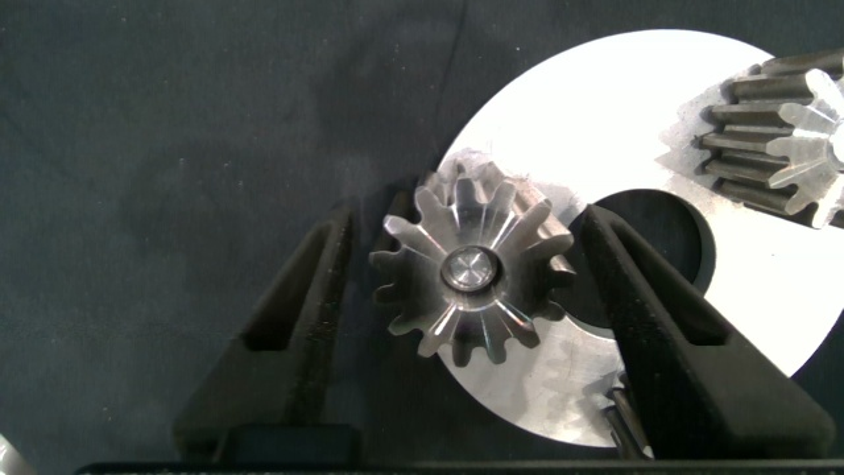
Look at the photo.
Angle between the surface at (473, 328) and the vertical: 85 deg
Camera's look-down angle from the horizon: 73 deg
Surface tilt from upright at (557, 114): 88 deg
